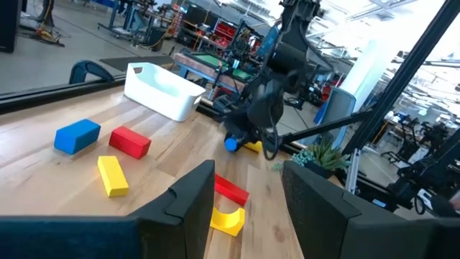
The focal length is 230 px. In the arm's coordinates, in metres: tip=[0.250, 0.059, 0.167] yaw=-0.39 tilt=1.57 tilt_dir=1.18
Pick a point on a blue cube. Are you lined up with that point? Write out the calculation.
Blue cube: pixel (77, 135)
Where the gripper would land if lowered vertically: below the image
Offset right in the image ≈ -0.192 m
Offset up in the image ≈ 0.222 m
Image right, in the arm's axes = (cos(yaw), sin(yaw)) = (cos(-0.39), sin(-0.39)) = (0.925, -0.380)
Image up, in the arm's axes = (-sin(yaw), cos(yaw)) = (0.380, 0.925)
Move = offset right · image right + offset up · image up = -0.192 · (0.925, -0.380) + 0.222 · (0.380, 0.925) = (-0.093, 0.278) m
Goal = tip + move = (0.250, 0.059) + (-0.093, 0.278) = (0.157, 0.337) m
Length of the move = √((-0.093)² + 0.278²) = 0.293 m
Lined up (within 0.02 m)? 0.293 ≥ 0.02, so no
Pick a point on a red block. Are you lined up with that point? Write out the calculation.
Red block: pixel (128, 141)
Where the gripper would land if lowered vertically: below the image
Offset right in the image ≈ -0.132 m
Offset up in the image ≈ 0.268 m
Image right, in the arm's axes = (cos(yaw), sin(yaw)) = (cos(-0.39), sin(-0.39)) = (0.925, -0.380)
Image up, in the arm's axes = (-sin(yaw), cos(yaw)) = (0.380, 0.925)
Move = offset right · image right + offset up · image up = -0.132 · (0.925, -0.380) + 0.268 · (0.380, 0.925) = (-0.020, 0.298) m
Goal = tip + move = (0.250, 0.059) + (-0.020, 0.298) = (0.230, 0.357) m
Length of the move = √((-0.020)² + 0.298²) = 0.299 m
Lined up (within 0.02 m)? 0.299 ≥ 0.02, so no
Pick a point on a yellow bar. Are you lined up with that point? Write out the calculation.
Yellow bar: pixel (116, 183)
Where the gripper would land if lowered vertically: below the image
Offset right in the image ≈ -0.105 m
Offset up in the image ≈ 0.173 m
Image right, in the arm's axes = (cos(yaw), sin(yaw)) = (cos(-0.39), sin(-0.39)) = (0.925, -0.380)
Image up, in the arm's axes = (-sin(yaw), cos(yaw)) = (0.380, 0.925)
Move = offset right · image right + offset up · image up = -0.105 · (0.925, -0.380) + 0.173 · (0.380, 0.925) = (-0.031, 0.200) m
Goal = tip + move = (0.250, 0.059) + (-0.031, 0.200) = (0.219, 0.259) m
Length of the move = √((-0.031)² + 0.200²) = 0.202 m
Lined up (within 0.02 m)? 0.202 ≥ 0.02, so no
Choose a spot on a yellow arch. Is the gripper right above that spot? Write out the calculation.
Yellow arch: pixel (227, 223)
Where the gripper would land if lowered vertically: below the image
Offset right in the image ≈ 0.061 m
Offset up in the image ≈ 0.180 m
Image right, in the arm's axes = (cos(yaw), sin(yaw)) = (cos(-0.39), sin(-0.39)) = (0.925, -0.380)
Image up, in the arm's axes = (-sin(yaw), cos(yaw)) = (0.380, 0.925)
Move = offset right · image right + offset up · image up = 0.061 · (0.925, -0.380) + 0.180 · (0.380, 0.925) = (0.125, 0.143) m
Goal = tip + move = (0.250, 0.059) + (0.125, 0.143) = (0.375, 0.202) m
Length of the move = √(0.125² + 0.143²) = 0.190 m
Lined up (within 0.02 m)? 0.190 ≥ 0.02, so no
